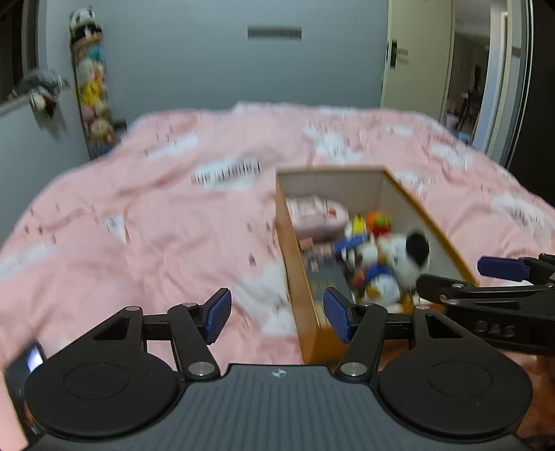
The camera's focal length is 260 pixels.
Where along the depth axis is the point at [116, 121], counting from the camera? Measure in centimetres. Depth: 174.7 cm.
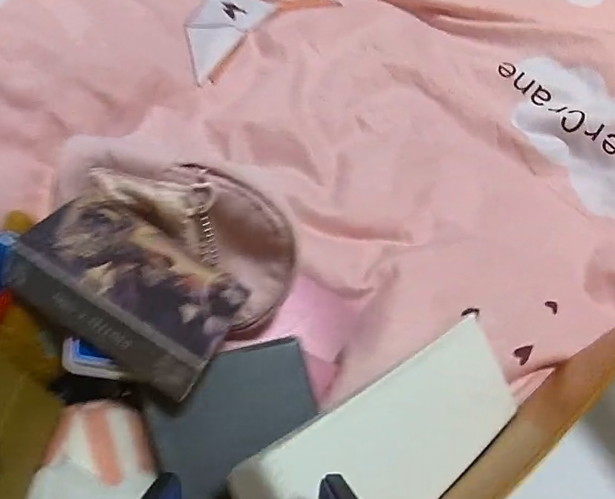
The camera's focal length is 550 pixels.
Where along the depth axis is the point at [4, 34], counting from the camera? Measure in centimetres. Depth: 26.8 cm.
